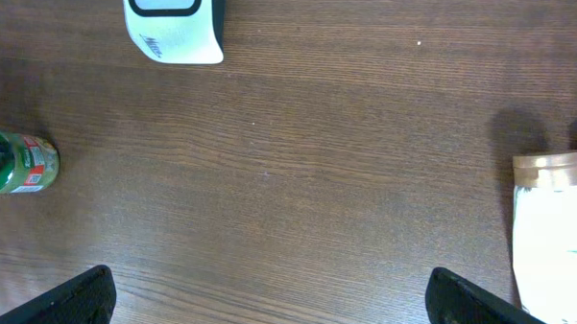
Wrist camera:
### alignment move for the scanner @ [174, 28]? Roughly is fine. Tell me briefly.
Move 91mm to the left and 72mm up.

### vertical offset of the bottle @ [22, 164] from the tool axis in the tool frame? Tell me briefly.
It's 59mm down.

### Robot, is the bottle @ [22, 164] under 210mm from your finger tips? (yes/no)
no

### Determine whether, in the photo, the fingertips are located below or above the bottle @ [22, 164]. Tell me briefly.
In the photo, the fingertips are below the bottle @ [22, 164].

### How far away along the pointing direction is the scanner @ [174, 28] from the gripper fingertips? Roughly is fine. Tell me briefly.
The scanner @ [174, 28] is 255mm ahead.

